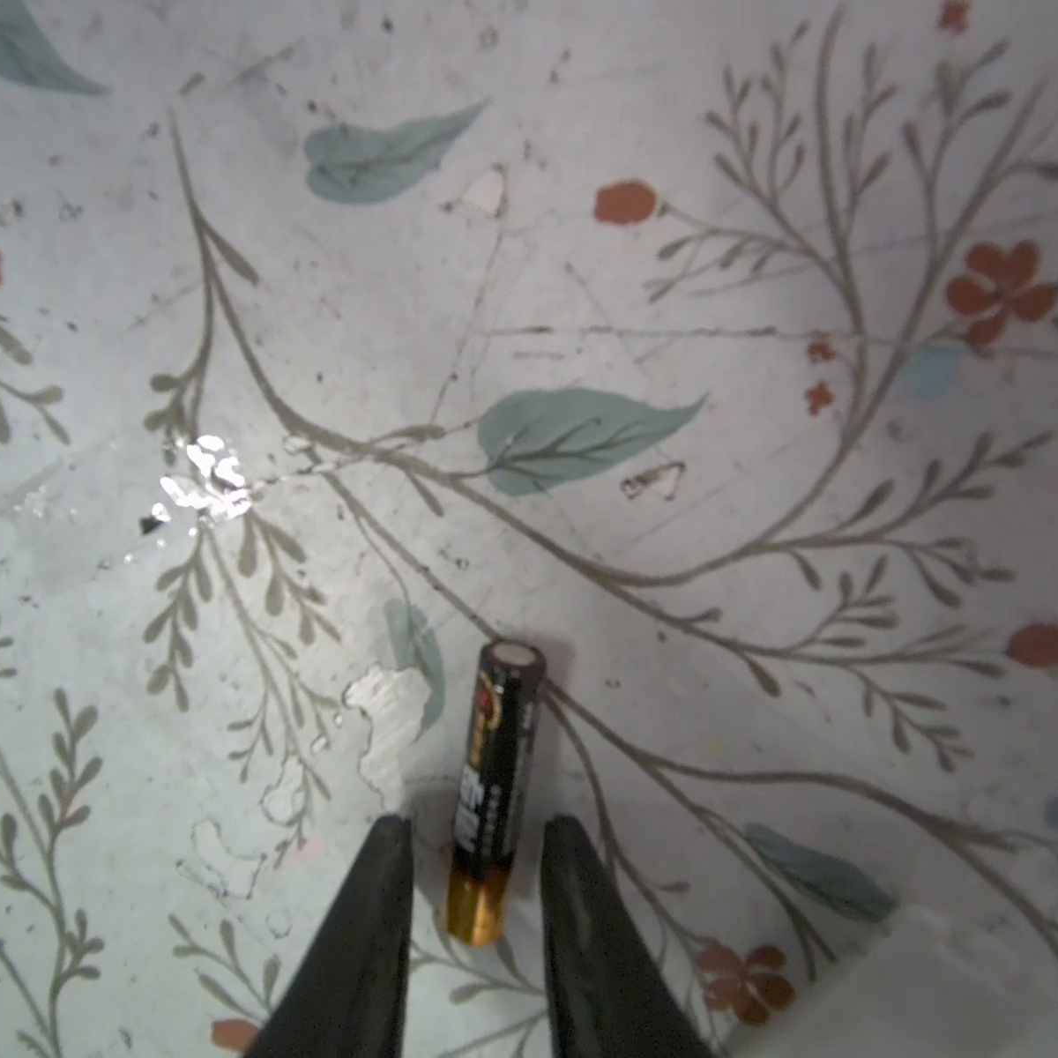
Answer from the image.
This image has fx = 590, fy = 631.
Q1. I'd like the real length of the black-and-gold battery at pixel 493,787, please. No need to be exact.
A1. About 4cm

Q2. From where this photo was taken, how far away is the floral mat at pixel 96,274? No need to be exact.
A2. About 9cm

